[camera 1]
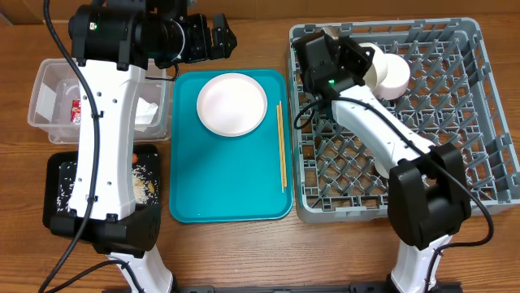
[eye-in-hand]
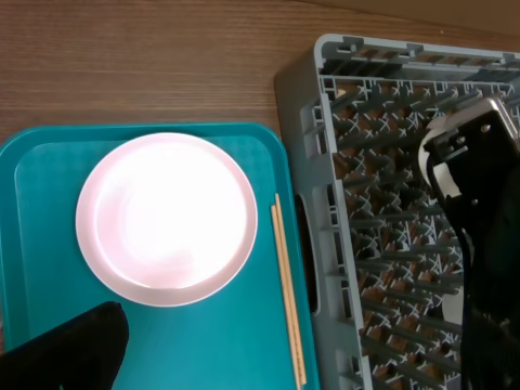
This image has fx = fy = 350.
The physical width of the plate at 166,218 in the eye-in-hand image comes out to 18.8 cm.
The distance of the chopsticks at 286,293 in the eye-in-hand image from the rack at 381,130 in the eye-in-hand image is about 26.6 cm.
